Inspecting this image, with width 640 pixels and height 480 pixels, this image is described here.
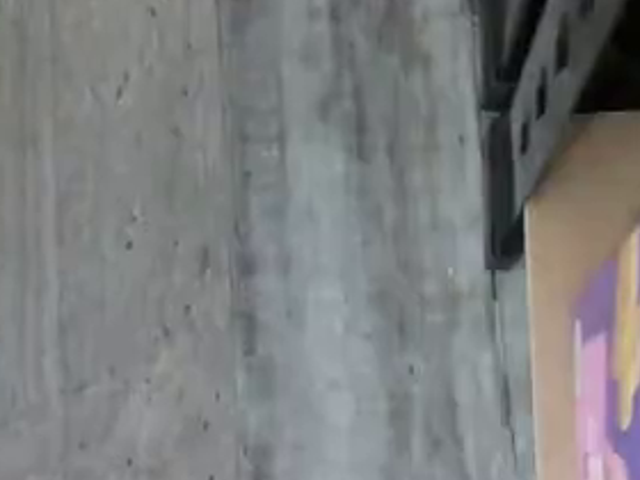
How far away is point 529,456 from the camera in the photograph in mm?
446

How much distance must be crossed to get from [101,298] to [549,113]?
0.622ft

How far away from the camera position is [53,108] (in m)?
0.47

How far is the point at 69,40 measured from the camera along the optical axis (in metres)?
0.47

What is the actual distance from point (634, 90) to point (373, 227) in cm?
11.2

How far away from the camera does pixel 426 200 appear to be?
463mm

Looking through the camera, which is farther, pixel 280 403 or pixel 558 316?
pixel 280 403

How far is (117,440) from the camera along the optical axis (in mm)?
449

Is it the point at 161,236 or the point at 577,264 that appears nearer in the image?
the point at 577,264

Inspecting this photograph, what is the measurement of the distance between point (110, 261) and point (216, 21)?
8.8 cm

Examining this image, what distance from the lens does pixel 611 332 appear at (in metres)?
0.29

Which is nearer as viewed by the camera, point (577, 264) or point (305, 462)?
point (577, 264)

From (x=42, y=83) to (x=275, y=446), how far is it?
14.3 cm

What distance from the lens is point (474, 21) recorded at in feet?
1.56

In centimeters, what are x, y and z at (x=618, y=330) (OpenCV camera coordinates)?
(6.1, 1.8, 27.6)

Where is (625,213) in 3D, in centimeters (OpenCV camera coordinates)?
(8.6, -0.8, 38.4)

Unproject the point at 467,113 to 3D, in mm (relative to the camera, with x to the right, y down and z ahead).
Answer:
(50, -43, 469)

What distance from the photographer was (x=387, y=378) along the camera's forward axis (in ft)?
1.48

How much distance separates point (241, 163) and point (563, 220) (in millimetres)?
126

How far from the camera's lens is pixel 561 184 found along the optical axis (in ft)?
1.27
